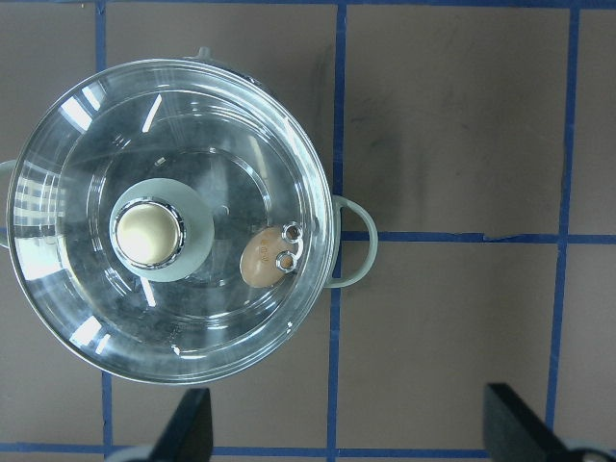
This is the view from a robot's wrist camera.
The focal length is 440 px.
Question: Find the depth of point (63, 188).
Answer: Maybe 35.0 cm.

Question: which of point (96, 407) and point (148, 83) does the camera see from farther away
Answer: Point (96, 407), I'd say.

Question: Using depth, how far is point (63, 188) from point (118, 30)?
Answer: Looks like 19.1 cm.

Question: Give me the direct distance from point (148, 83) to point (405, 432).
Answer: About 42.4 cm, straight-line.

Question: is point (405, 432) more distant from the lens than point (141, 331)
Reply YES or NO.
Answer: YES

Question: What's the depth of point (93, 303) in this frame?
Answer: The camera is 35.6 cm from point (93, 303).

